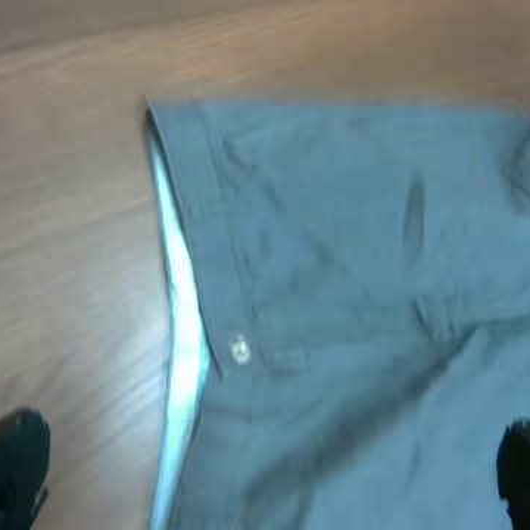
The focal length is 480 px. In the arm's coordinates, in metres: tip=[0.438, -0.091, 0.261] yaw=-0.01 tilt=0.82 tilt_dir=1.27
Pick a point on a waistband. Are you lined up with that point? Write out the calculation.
Waistband: at (209, 221)
Going straight down, the gripper lands at: (161, 426)
Gap right in the image ≈ 0.024 m
Gap up in the image ≈ 0.159 m
Image right, in the arm's axes = (cos(yaw), sin(yaw)) = (cos(-0.01), sin(-0.01)) = (1.000, -0.010)
Image up, in the arm's axes = (-sin(yaw), cos(yaw)) = (0.010, 1.000)
Move = gap right × image right + gap up × image up = 0.024 × (1.000, -0.010) + 0.159 × (0.010, 1.000) = (0.026, 0.159) m
Goal = tip + move = (0.438, -0.091) + (0.026, 0.159) = (0.464, 0.068) m
Distance to move = √(0.026² + 0.159²) = 0.161 m
Lined up (within 0.02 m)? 0.161 ≥ 0.02, so no
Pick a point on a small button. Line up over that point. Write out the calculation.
Small button: at (240, 351)
Going straight down, the gripper lands at: (161, 426)
Gap right in the image ≈ 0.054 m
Gap up in the image ≈ 0.057 m
Image right, in the arm's axes = (cos(yaw), sin(yaw)) = (cos(-0.01), sin(-0.01)) = (1.000, -0.010)
Image up, in the arm's axes = (-sin(yaw), cos(yaw)) = (0.010, 1.000)
Move = gap right × image right + gap up × image up = 0.054 × (1.000, -0.010) + 0.057 × (0.010, 1.000) = (0.055, 0.056) m
Goal = tip + move = (0.438, -0.091) + (0.055, 0.056) = (0.493, -0.035) m
Distance to move = √(0.055² + 0.056²) = 0.078 m
Lined up to begin with (within 0.02 m)? 0.078 ≥ 0.02, so no
